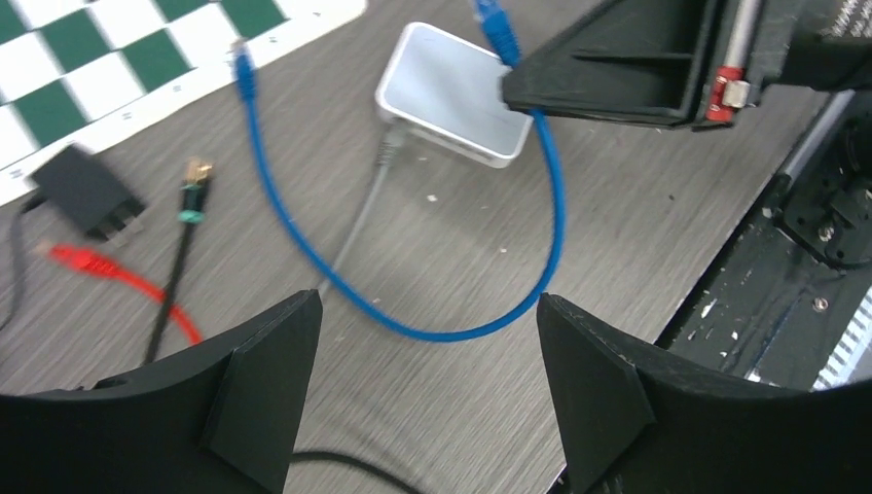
Would cropping away the right half of this picture keep the part of the chessboard at pixel x=110, y=61 in view? yes
Which side edge of the image is the plug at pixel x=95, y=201 close to, left or right? left
In which direction, right or left, would the plug travel across the frame if it were taken away from the middle? left
